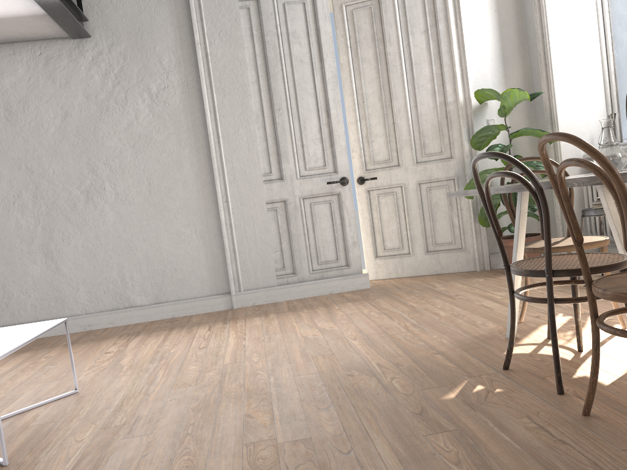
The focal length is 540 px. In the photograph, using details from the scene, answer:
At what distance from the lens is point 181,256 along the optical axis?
4731 mm

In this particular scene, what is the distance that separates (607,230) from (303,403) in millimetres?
3315

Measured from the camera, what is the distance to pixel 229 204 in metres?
4.75

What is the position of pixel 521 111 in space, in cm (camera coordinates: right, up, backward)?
(193, 119, -504)

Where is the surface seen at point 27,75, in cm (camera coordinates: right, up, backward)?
(-238, 137, -451)

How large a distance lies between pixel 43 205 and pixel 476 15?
417cm

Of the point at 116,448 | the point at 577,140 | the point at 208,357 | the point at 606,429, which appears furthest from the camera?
the point at 208,357

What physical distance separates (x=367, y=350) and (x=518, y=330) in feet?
2.66

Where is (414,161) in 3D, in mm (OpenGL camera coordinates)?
(952, 736, -5131)

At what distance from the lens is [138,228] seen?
4.68 m

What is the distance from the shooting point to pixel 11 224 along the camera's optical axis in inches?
179

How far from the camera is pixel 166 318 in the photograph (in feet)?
15.5

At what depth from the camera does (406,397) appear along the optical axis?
2.16 m

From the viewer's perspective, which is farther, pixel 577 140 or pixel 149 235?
pixel 149 235

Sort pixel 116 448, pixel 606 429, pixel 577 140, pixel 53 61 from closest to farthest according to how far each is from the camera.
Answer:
pixel 577 140 < pixel 606 429 < pixel 116 448 < pixel 53 61

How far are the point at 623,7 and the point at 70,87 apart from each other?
463cm

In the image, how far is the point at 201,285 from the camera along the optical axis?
15.6 ft

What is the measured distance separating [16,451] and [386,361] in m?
1.62

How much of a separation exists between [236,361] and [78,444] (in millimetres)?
1029

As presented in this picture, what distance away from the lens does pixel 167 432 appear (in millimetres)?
2115

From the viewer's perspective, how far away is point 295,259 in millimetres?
4865

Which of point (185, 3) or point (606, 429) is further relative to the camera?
point (185, 3)
